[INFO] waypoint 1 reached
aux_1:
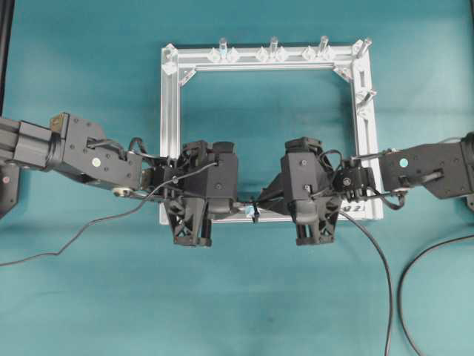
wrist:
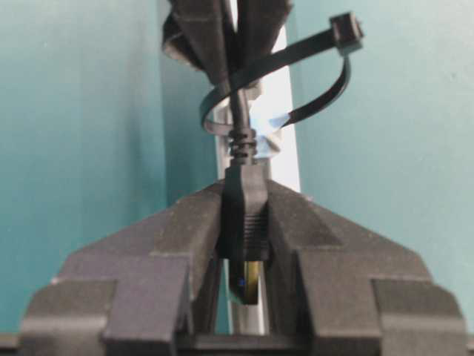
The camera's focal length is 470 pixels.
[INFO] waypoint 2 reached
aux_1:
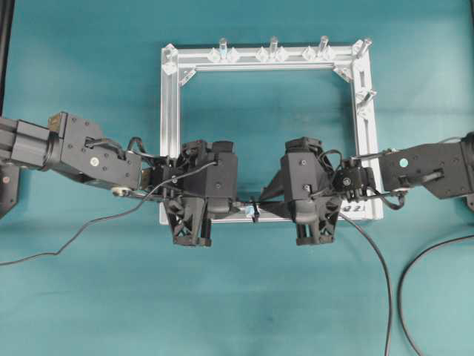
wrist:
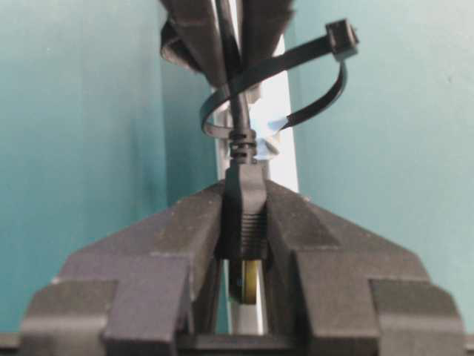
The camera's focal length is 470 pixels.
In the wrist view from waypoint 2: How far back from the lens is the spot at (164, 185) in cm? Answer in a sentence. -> Seen from the camera, the spot at (164, 185) lies at a depth of 20.1 centimeters.
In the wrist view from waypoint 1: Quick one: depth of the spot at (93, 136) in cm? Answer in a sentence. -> From where the picture was taken, the spot at (93, 136) is about 20.0 centimeters away.
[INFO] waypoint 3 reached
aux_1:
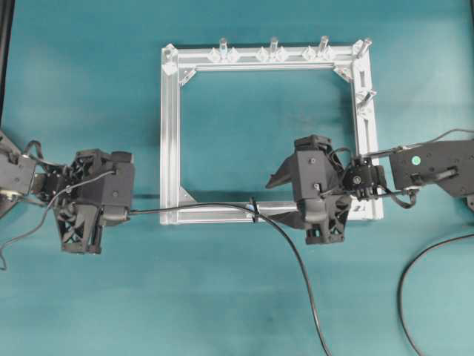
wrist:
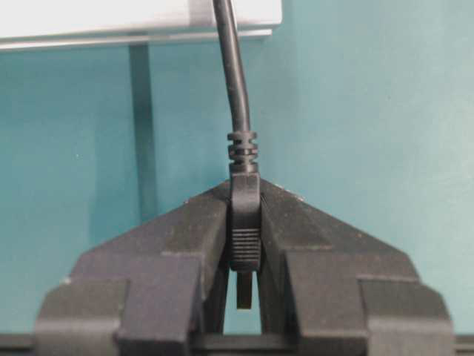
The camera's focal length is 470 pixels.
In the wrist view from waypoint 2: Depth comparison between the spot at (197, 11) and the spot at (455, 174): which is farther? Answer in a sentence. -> Comparing the spot at (455, 174) and the spot at (197, 11), the more distant object is the spot at (455, 174).
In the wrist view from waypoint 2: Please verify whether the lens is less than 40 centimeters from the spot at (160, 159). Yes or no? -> yes
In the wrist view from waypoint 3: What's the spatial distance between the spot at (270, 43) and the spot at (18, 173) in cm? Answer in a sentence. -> distance from the spot at (270, 43) to the spot at (18, 173) is roughly 10.1 centimeters
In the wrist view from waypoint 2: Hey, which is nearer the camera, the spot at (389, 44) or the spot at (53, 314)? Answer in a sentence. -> Out of the spot at (389, 44) and the spot at (53, 314), closest to the camera is the spot at (53, 314).
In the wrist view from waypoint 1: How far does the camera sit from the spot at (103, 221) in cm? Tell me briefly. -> The scene depth at the spot at (103, 221) is 19.5 centimeters.
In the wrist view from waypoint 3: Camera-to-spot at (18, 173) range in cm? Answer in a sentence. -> The distance between the lens and the spot at (18, 173) is 16.8 centimeters.
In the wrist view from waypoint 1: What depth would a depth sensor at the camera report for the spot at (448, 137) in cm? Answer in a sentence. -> Looking through the camera, the spot at (448, 137) is about 20.4 centimeters away.
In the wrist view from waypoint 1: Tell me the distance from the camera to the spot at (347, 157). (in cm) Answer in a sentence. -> The estimated depth of the spot at (347, 157) from the camera is 20.1 centimeters.
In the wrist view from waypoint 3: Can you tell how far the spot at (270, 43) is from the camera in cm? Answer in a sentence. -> By my estimate, the spot at (270, 43) is 17.0 centimeters from the camera.
